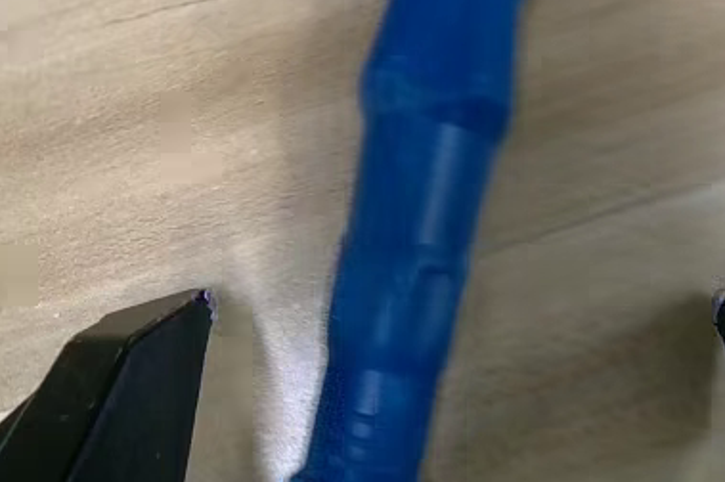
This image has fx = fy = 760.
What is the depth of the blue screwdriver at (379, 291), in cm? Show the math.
Real size ≈ 1.6 cm
Opposite edges: (333, 283), (459, 307)
Size in the image = √((459 - 333)² + (307 - 283)²) = 128 px
Distance = focal length · real size / size in the image = 760 · 1.6 / 128 = 9.5 cm
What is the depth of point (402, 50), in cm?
9.3
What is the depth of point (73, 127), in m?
0.111
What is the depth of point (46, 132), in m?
0.111
